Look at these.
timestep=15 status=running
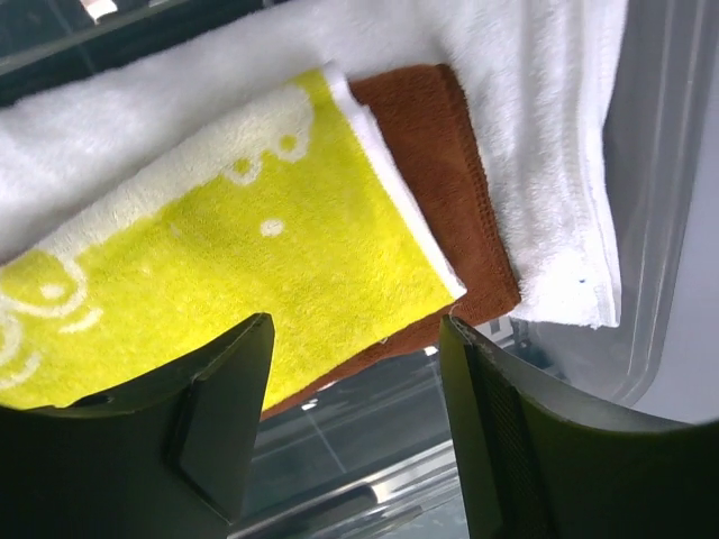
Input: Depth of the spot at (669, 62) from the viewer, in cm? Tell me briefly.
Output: Depth: 17.0 cm.
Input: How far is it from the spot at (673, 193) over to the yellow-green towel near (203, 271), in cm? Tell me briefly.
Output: Straight line: 21.3 cm.
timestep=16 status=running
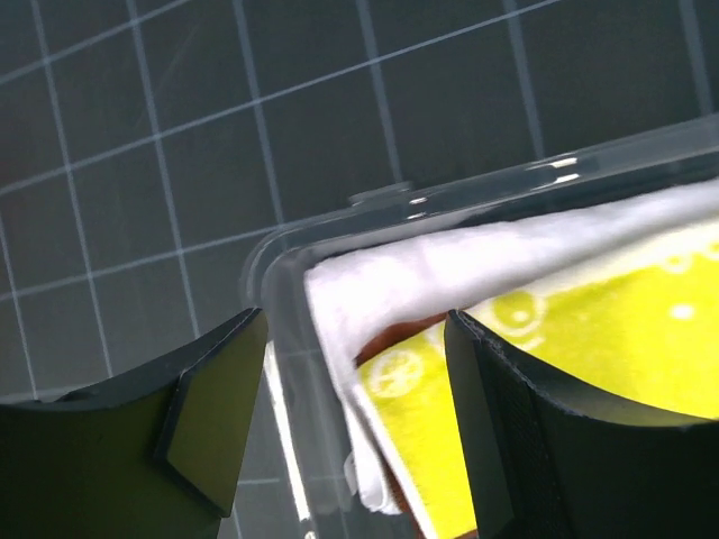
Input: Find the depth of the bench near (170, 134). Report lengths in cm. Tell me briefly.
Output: Roughly 39.8 cm.
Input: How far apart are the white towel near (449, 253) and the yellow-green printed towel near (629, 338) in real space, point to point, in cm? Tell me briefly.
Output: 11.7 cm
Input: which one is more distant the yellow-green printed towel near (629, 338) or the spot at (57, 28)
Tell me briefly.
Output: The spot at (57, 28) lies farther out.
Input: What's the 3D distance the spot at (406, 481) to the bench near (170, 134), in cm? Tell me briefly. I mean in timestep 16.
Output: Roughly 34.8 cm in a straight line.
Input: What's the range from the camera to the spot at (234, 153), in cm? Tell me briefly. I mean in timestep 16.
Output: It's 38.1 cm away.
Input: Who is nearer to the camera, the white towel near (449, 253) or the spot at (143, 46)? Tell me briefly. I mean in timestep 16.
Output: Pretty sure it's the white towel near (449, 253).
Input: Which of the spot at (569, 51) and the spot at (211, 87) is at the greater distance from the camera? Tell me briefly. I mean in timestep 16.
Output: The spot at (211, 87) is further.
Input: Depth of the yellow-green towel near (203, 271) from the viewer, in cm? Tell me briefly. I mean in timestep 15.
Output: Approximately 18.1 cm.
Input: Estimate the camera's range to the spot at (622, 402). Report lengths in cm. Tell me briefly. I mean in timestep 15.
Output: Around 28.8 cm.
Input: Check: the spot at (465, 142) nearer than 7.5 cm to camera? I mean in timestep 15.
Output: No.
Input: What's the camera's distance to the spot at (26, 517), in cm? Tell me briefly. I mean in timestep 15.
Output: Estimated at 4.7 cm.
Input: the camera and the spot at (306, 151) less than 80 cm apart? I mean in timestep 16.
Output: Yes.
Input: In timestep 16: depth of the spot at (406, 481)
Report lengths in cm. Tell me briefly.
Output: About 27.0 cm.
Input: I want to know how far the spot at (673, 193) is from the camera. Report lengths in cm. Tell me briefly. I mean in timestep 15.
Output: 20.1 cm or so.
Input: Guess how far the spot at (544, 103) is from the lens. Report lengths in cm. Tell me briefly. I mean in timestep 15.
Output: About 16.9 cm from the camera.
